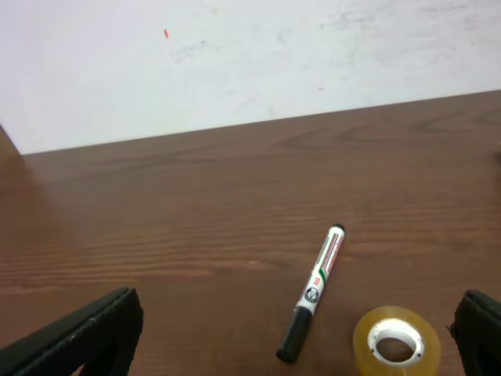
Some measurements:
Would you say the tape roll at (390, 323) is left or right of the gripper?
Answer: Relative to my fingers, the tape roll at (390, 323) is on my right.
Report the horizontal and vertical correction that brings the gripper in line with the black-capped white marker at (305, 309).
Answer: Depth aside, aligning with the black-capped white marker at (305, 309) needs a move of 1 cm to the right and 12 cm down.
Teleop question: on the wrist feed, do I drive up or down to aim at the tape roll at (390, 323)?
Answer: Pointing the TCP at the tape roll at (390, 323) means moving it in the image down.
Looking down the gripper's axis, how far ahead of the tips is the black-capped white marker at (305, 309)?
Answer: Ignoring sideways offset, the black-capped white marker at (305, 309) is ahead of the fingertips along the gripper's axis by 12 cm.
